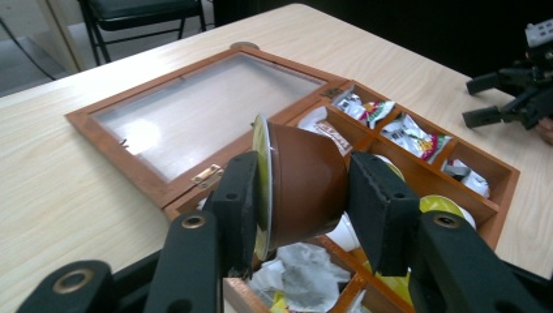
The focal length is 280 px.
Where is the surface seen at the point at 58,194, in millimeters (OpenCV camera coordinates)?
(-197, 34, 253)

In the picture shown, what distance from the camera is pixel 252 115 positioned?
0.348 meters

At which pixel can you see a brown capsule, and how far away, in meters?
(307, 187), 0.091 meters

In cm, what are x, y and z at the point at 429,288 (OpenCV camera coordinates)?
(3.7, 3.2, 6.8)

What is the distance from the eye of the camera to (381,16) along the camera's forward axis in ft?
2.433

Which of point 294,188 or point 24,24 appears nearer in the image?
point 294,188

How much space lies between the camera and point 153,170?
235 millimetres

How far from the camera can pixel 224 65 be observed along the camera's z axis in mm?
409

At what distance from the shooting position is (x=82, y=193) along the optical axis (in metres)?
0.257

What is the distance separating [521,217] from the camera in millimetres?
298

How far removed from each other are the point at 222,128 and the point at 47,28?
138.9 cm

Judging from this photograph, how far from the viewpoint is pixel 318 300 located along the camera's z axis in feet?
0.561

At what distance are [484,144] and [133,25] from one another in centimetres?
114.6

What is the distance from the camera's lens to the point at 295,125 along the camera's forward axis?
271 millimetres

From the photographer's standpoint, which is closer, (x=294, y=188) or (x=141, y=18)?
(x=294, y=188)

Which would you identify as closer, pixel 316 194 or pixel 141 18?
pixel 316 194

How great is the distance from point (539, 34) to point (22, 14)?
1.643 metres

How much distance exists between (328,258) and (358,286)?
1.00 inches
